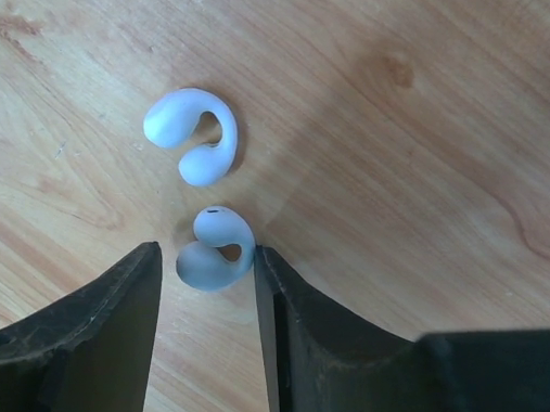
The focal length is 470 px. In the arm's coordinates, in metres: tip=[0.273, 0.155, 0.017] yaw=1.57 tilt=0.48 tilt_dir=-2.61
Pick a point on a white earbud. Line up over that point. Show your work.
White earbud: at (208, 272)
Spot straight below the gripper: (210, 255)
Error right in the image: about 0.000 m
Error up in the image: about -0.005 m
Image right, in the arm's axes = (cos(yaw), sin(yaw)) = (cos(1.57), sin(1.57)) = (0.001, 1.000)
Image up, in the arm's axes = (-sin(yaw), cos(yaw)) = (-1.000, 0.001)
Move = error right * image right + error up * image up = 0.000 * (0.001, 1.000) + (-0.005) * (-1.000, 0.001) = (0.005, 0.000) m
Target = tip + move = (0.273, 0.155) + (0.005, 0.000) = (0.278, 0.155) m
Length of the move = sqrt(0.005^2 + 0.000^2) = 0.005 m
Already lined up (within 0.02 m)? 0.005 < 0.02, so yes
